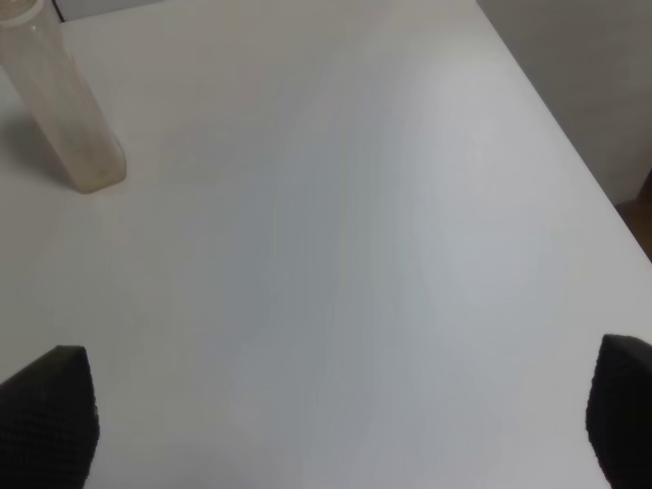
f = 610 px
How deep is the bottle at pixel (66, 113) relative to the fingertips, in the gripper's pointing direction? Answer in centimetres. 33.9 cm forward.
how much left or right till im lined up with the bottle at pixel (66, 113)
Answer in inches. Approximately 7.2 in to the left.
